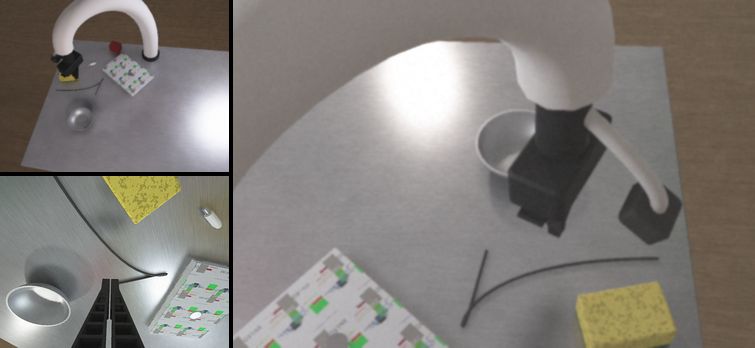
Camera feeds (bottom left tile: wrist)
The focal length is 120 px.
[request] Tell me if the book seen at (194, 296) is nearer to the camera than 0.1 m.
[reply] no
[request] Tell me if the coin seen at (195, 315) is nearer to the camera than 0.5 m.
[reply] yes
[request] Tell me if the plug seen at (212, 218) is nearer to the camera than 0.09 m.
[reply] no
[request] Tell me if the bowl seen at (39, 304) is nearer to the camera than 0.2 m.
[reply] no
[request] Tell me if the spot at (70, 276) is nearer to the camera than 0.5 m.
[reply] yes
